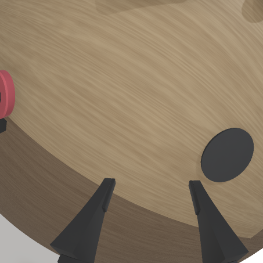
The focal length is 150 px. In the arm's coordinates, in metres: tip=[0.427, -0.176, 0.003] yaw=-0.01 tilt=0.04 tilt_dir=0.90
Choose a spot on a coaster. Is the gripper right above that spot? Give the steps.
Coaster: pixel (227, 155)
Spot straight below the gripper: (151, 139)
Gap right in the picture ~ 0.115 m
Gap up in the picture ~ -0.024 m
Picture right, in the arm's axes = (cos(yaw), sin(yaw)) = (cos(-0.01), sin(-0.01)) = (1.000, -0.010)
Picture up, in the arm's axes = (-sin(yaw), cos(yaw)) = (0.010, 1.000)
Move = gap right * picture right + gap up * picture up = 0.115 * (1.000, -0.010) + (-0.024) * (0.010, 1.000) = (0.115, -0.025) m
New position = tip + move = (0.427, -0.176) + (0.115, -0.025) = (0.542, -0.201) m
Distance to move = sqrt(0.115**2 + (-0.025)**2) = 0.118 m
Lined up (within 0.02 m)? 0.118 >= 0.02, so no
